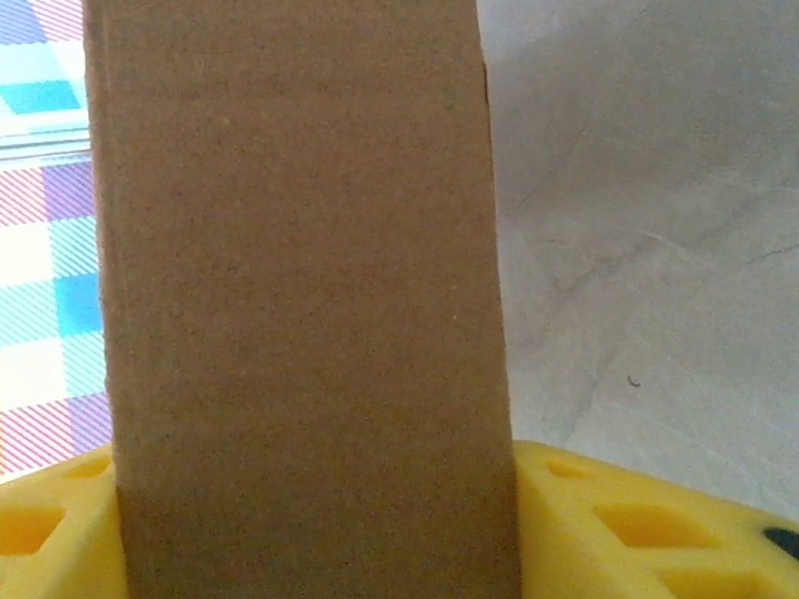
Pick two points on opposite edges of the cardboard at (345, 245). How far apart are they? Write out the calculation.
Physical size ≈ 5.2 cm
Edge pixels: (101, 261), (493, 236)
Size in the image = √((493 - 101)² + (261 - 236)²) = 393 px
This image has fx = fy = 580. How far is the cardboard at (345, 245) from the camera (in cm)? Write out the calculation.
Depth = focal length · physical size / size in the image = 580 · 5.2 / 393 = 7.7 cm
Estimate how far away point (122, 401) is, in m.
0.075
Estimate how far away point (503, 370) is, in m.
0.079
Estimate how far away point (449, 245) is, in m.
0.078
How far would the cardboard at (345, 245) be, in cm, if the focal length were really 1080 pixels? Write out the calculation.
Depth = focal length · physical size / size in the image = 1080 · 5.2 / 393 = 14.3 cm
